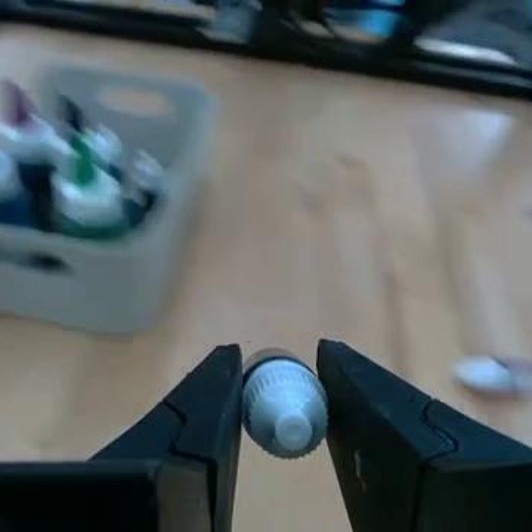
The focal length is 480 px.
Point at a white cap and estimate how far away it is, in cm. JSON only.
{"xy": [284, 393], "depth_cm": 8.4}
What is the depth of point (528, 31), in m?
0.65
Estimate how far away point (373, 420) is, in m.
0.07
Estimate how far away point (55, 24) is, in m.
0.64
